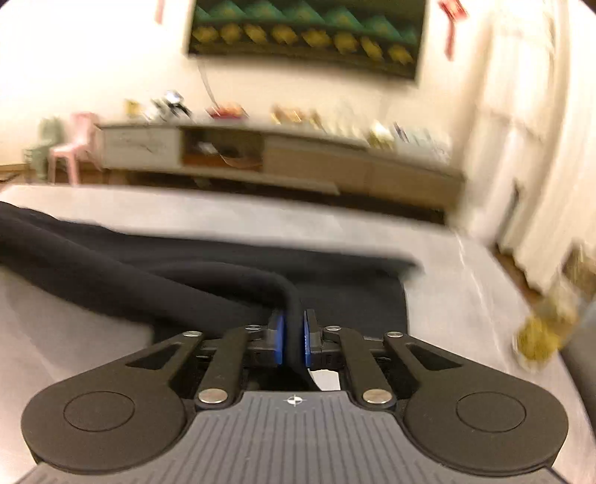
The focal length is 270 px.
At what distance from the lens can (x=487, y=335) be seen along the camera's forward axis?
31.5 centimetres

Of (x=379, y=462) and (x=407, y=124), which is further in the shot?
(x=407, y=124)

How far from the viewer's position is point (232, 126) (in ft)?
4.425

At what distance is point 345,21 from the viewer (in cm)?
114.5

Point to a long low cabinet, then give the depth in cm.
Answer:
(284, 160), 138.1 cm

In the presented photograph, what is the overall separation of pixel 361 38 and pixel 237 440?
173.4 cm

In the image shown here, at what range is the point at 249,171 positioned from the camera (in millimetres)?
1430

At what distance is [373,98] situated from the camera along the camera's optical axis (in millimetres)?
1485

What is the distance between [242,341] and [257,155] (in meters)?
1.593

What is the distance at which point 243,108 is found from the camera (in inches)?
61.06

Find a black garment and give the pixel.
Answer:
(209,268)

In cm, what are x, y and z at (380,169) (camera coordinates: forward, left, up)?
(137.9, -46.5, 44.0)

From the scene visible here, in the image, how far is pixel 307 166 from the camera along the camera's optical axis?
4.577 ft

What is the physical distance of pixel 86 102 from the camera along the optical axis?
1479 millimetres

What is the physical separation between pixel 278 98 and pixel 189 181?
0.738 metres

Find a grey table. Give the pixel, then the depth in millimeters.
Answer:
(209, 215), 476 millimeters

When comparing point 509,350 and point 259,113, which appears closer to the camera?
point 509,350

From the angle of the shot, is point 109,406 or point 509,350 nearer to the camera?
point 109,406

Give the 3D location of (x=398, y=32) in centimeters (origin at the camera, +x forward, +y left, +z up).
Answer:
(115.4, -61.1, 125.7)

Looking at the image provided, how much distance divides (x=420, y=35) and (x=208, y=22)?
1223 mm
